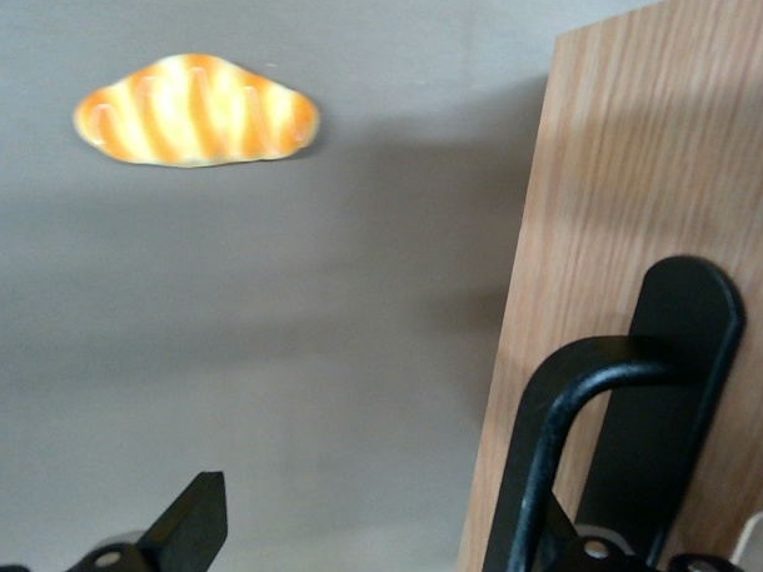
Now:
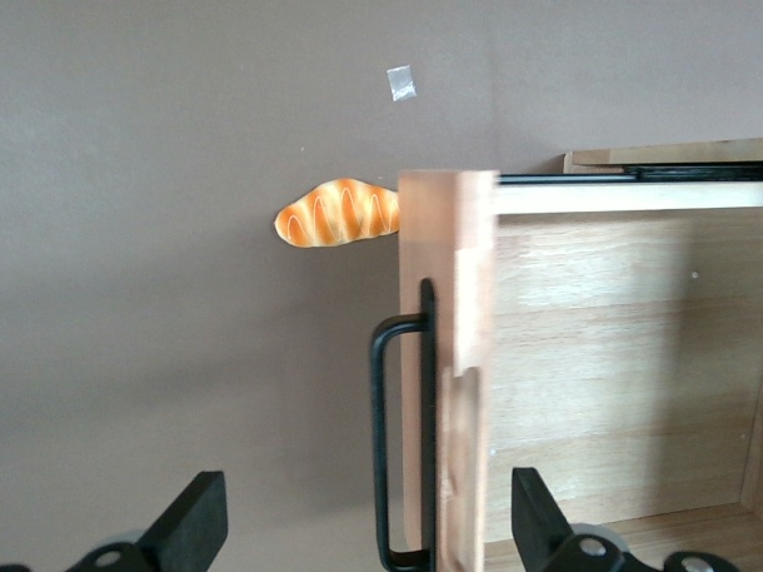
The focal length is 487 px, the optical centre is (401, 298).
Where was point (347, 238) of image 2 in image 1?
[201, 156]
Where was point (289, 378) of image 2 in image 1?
[122, 362]
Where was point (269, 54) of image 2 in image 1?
out of view
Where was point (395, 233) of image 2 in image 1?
[299, 158]
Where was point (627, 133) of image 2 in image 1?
hidden
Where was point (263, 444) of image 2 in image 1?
[84, 450]
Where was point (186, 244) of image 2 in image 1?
out of view
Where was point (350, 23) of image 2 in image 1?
out of view
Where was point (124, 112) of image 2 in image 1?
out of view
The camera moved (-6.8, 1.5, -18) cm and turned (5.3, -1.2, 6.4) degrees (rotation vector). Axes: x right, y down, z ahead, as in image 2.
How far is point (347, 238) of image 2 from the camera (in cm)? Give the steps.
In image 1: (201, 156)
Lens distortion: small
Corrected for the turn = (201, 156) rotated by (-5.3, 1.2, -6.4) degrees = (205, 226)
Shift in x = 205 − 347 = -142 px
Pixels from centre = 205 − 401 = -196 px
Depth = (focal length × move right − pixels from centre × move ahead) / shift = (487 × (-6.8) − (-196) × (-18)) / (-142) = (-3311.6 − 3528) / (-142) = -6839.6 / (-142) = 48.2 cm
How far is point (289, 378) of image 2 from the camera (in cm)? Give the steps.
In image 1: (122, 362)
Lens distortion: small
Corrected for the turn = (122, 362) rotated by (-5.3, 1.2, -6.4) degrees = (142, 438)
Shift in x = 142 − 289 = -147 px
Pixels from centre = 142 − 401 = -259 px
Depth = (focal length × move right − pixels from centre × move ahead) / shift = (487 × (-6.8) − (-259) × (-18)) / (-147) = (-3311.6 − 4662) / (-147) = -7973.6 / (-147) = 54.2 cm
